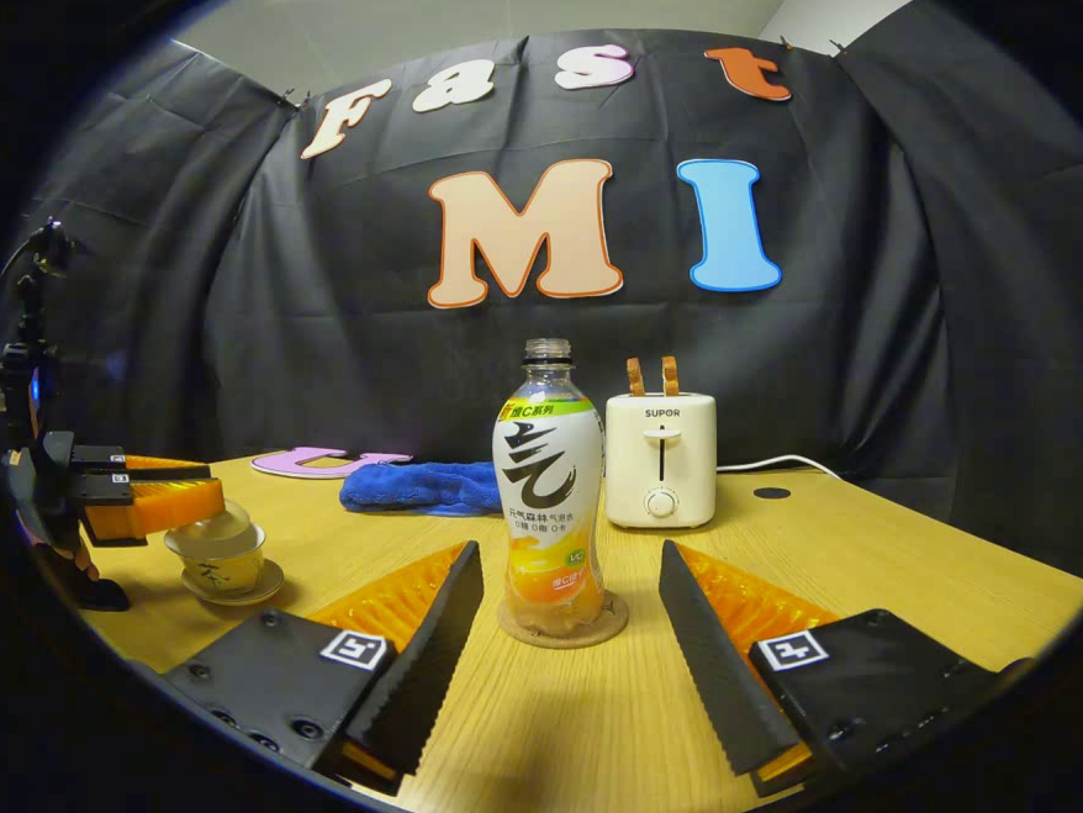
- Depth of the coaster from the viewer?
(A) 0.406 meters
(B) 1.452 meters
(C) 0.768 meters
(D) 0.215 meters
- (D)
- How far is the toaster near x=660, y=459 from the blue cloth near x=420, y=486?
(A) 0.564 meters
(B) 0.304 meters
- (B)
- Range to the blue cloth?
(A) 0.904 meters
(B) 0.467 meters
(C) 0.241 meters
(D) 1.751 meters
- (B)
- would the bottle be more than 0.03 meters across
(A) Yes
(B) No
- (A)
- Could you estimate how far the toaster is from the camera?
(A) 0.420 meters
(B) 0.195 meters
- (A)
